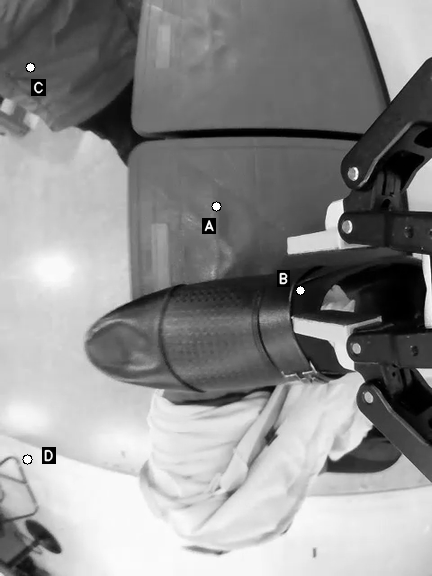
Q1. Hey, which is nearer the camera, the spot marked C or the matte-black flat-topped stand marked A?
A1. the matte-black flat-topped stand marked A

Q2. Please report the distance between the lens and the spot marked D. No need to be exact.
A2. 167 centimeters

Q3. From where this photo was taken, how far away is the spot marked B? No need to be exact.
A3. 19 centimeters

